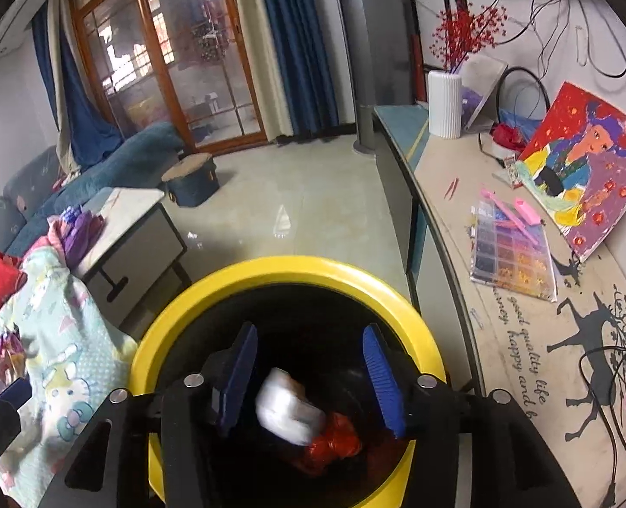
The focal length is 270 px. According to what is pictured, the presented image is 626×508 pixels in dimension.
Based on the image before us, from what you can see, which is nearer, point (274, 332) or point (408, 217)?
point (274, 332)

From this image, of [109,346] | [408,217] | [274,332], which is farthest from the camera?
[408,217]

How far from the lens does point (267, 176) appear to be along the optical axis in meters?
1.57

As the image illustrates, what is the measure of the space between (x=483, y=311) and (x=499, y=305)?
2.7 centimetres

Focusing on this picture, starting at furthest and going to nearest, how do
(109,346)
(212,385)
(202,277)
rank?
(202,277) → (109,346) → (212,385)

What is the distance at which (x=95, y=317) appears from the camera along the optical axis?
220 millimetres

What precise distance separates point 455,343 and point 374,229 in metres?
0.78

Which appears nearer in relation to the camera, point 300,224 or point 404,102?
point 300,224

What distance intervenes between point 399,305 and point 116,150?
2.39 metres

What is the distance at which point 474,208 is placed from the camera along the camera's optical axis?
0.40 metres

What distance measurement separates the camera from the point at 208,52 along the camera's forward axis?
1.56 metres

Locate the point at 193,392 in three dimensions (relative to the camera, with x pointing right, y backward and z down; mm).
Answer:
(-35, -64, 40)

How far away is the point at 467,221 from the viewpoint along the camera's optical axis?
0.39 metres

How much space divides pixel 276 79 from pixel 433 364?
72.08 inches

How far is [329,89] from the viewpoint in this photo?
1.55 meters

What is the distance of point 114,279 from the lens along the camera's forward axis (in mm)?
654

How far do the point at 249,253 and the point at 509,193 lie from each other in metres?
0.95

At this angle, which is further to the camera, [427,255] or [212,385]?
[427,255]

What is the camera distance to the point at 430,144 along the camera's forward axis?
0.61 metres

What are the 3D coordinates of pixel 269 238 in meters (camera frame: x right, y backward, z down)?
(-0.189, -1.133, -0.067)

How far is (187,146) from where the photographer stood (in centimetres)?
209.6

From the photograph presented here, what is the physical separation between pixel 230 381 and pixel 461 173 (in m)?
0.59

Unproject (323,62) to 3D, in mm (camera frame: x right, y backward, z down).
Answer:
(72, -1407, -1263)
